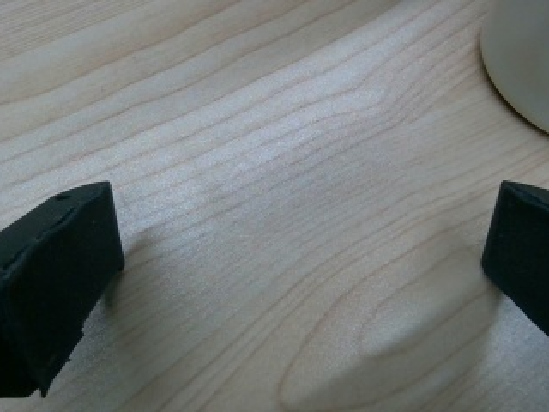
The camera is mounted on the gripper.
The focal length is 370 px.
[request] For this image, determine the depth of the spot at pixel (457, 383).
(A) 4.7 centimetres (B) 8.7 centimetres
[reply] B
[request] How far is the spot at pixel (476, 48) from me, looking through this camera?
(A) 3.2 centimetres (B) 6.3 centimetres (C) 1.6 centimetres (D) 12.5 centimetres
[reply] D
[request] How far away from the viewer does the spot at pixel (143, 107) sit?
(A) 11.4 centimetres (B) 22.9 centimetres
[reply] A
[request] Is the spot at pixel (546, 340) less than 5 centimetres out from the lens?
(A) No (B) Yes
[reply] A
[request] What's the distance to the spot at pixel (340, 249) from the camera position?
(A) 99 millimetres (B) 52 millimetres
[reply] A
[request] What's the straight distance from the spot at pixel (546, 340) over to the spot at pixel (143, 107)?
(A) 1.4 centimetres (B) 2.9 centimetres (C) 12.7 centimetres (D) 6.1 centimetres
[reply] C
